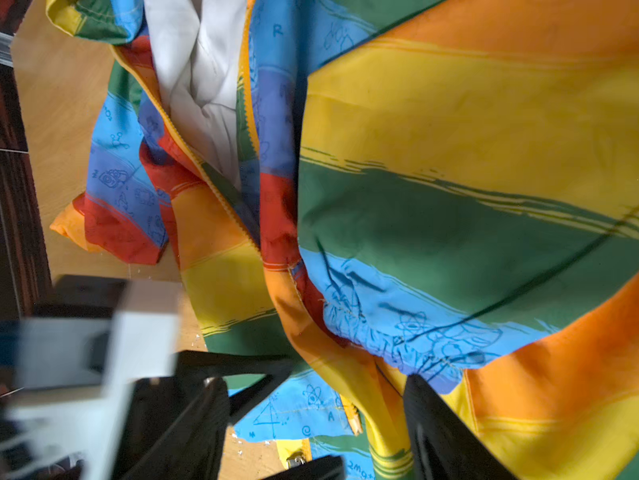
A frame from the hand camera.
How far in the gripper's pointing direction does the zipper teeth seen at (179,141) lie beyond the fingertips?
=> 15.8 centimetres.
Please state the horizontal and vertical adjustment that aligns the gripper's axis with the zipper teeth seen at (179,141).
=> Needs 10.2 centimetres to the left and 5.6 centimetres up to point at the zipper teeth seen at (179,141).
